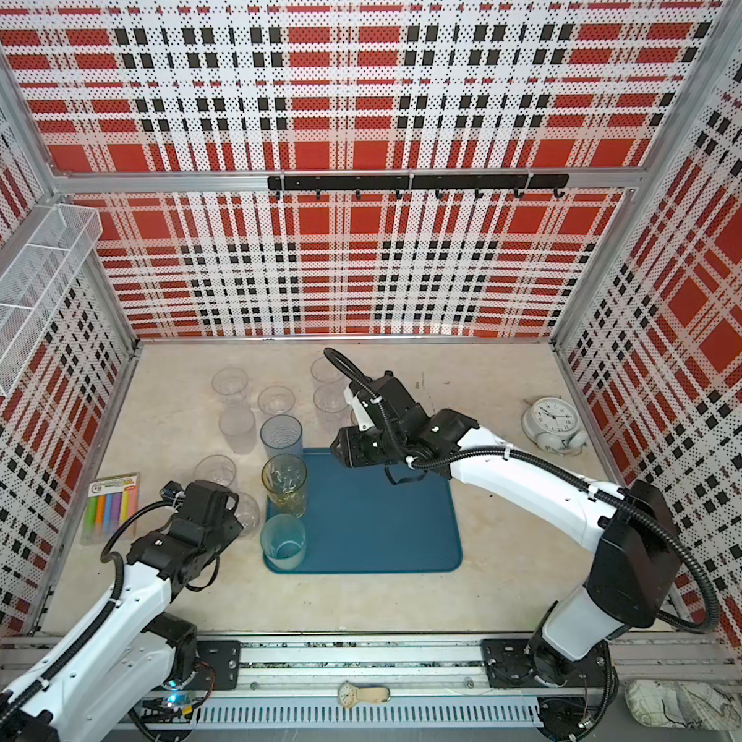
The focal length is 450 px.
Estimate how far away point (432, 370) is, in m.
1.17
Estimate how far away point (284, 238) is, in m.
1.05
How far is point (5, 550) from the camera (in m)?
0.79
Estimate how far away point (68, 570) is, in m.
0.85
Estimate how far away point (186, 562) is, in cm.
59.0
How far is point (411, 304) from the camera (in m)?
1.23
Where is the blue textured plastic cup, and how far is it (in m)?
(281, 433), 0.942 m
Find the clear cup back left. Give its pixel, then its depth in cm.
(274, 400), 108.1 cm
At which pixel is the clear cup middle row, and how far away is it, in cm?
(276, 400), 108.2 cm
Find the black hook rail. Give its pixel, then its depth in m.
(399, 183), 0.896 m
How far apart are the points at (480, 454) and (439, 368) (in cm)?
65.0
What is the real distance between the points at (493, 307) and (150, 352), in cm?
92.7
